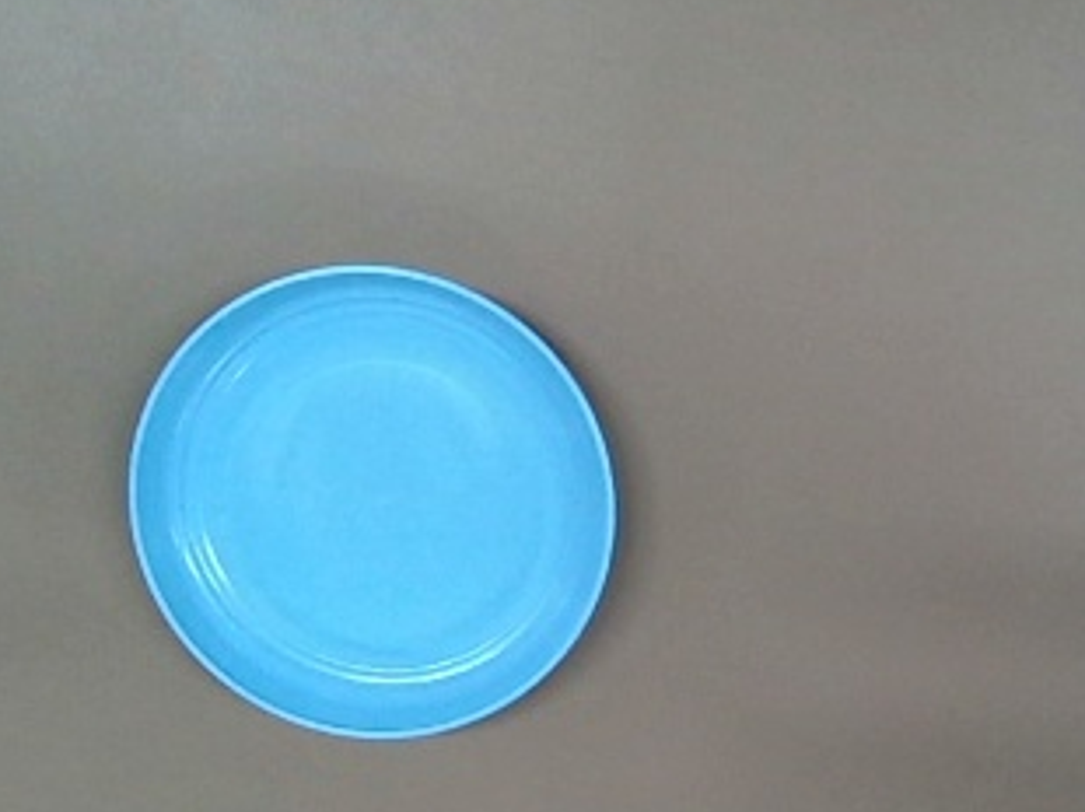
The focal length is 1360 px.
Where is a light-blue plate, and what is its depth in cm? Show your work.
Position in the image: (376, 505)
Endpoints: (131, 502), (617, 502)
Size in pixels = 617 − 131 = 486 px
Actual size ≈ 20.0 cm
Distance from the camera = focal length × actual size ÷ size in pixels = 1360 × 20.0 ÷ 486 = 56.0 cm
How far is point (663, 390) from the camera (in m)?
0.568
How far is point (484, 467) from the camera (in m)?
0.562
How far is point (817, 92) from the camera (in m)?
0.548
